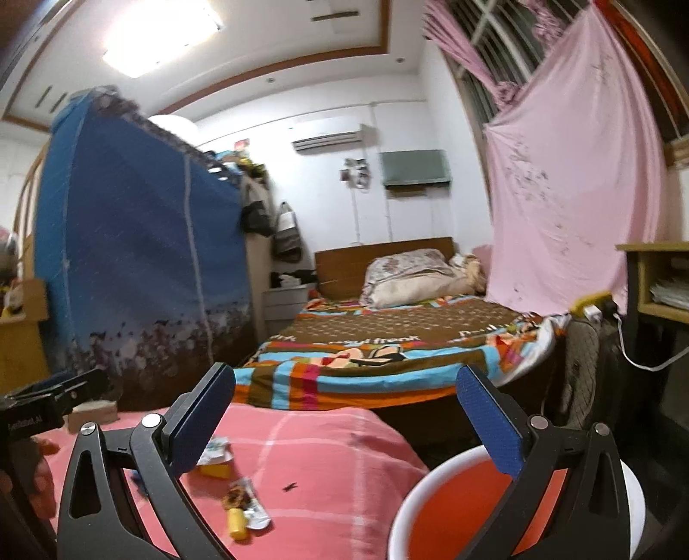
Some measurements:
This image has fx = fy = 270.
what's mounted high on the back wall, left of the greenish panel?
It's a white wall-mounted air conditioner.
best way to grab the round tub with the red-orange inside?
pinch it by the rim
Let me check the distance from the glossy orange-printed wrapper at 243,502 to the round bin at 414,496. (in m) Format: JSON
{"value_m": 0.17}
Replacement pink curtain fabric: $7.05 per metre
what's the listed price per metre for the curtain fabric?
$7.05 per metre
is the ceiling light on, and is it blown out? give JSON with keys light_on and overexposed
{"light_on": true, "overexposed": true}
